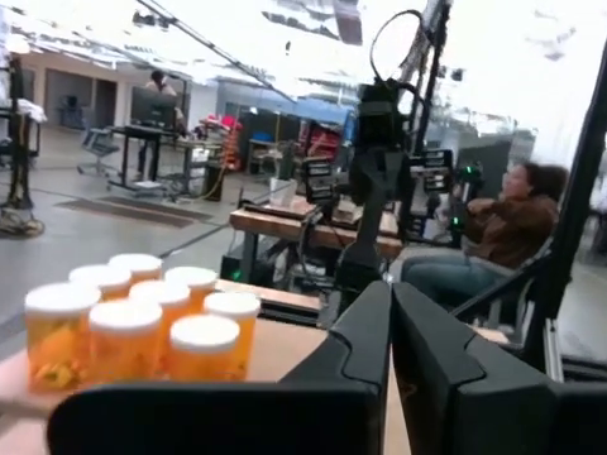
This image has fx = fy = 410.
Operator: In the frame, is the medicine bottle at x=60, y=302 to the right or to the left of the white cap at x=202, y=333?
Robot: Left
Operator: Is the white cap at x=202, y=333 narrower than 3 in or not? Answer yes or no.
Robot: Yes
